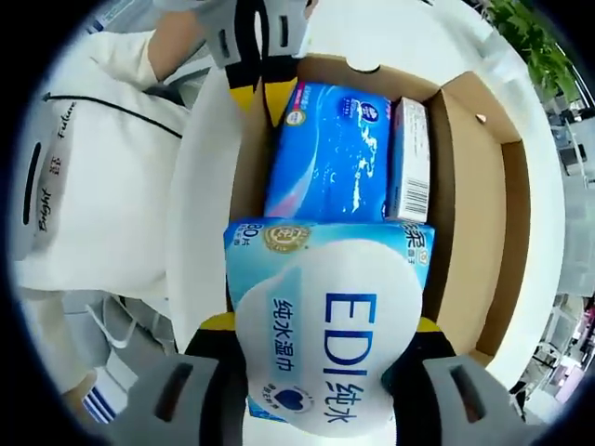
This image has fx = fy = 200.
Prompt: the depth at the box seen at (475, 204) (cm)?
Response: 12.8

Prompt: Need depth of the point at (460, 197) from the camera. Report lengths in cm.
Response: 12.0

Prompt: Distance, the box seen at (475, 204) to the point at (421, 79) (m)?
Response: 0.122

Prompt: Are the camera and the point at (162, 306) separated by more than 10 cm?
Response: yes

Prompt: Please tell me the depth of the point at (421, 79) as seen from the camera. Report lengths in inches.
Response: 4.6

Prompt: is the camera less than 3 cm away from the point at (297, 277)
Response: no

